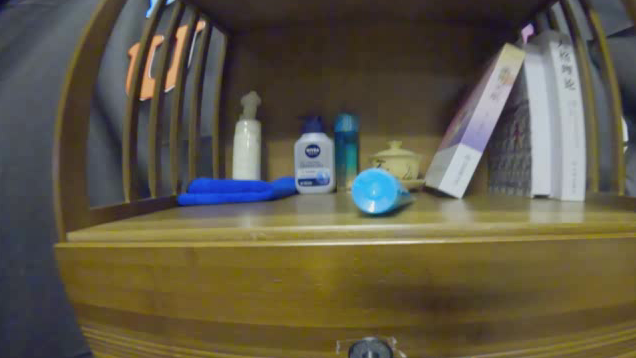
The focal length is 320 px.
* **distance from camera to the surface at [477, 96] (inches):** 13.3
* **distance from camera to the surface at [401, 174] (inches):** 16.6
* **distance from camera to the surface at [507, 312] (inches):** 5.1
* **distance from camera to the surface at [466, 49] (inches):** 19.3
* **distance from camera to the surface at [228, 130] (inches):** 21.8
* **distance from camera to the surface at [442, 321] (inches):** 5.3
